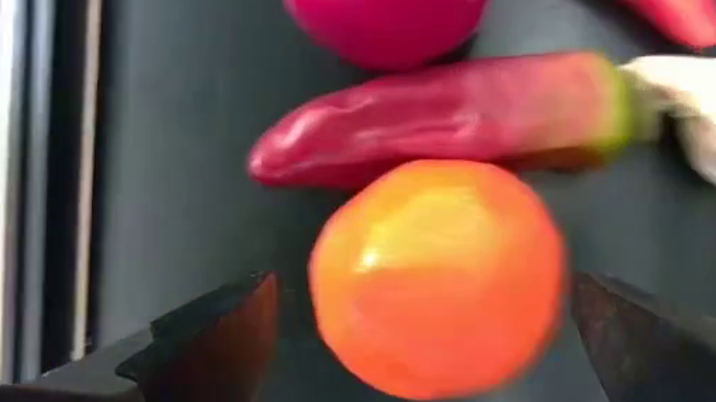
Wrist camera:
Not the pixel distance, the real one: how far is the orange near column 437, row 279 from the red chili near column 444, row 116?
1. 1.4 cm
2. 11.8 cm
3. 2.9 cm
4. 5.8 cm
4
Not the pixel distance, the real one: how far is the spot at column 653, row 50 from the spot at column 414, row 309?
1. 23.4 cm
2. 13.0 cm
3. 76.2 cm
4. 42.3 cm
2
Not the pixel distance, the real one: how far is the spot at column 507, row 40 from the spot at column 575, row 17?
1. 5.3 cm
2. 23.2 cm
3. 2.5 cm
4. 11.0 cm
3
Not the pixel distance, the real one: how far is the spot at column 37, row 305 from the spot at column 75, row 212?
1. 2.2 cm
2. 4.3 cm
2
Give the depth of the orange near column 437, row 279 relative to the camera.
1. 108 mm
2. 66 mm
1
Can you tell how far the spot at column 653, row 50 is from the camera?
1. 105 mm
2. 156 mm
2
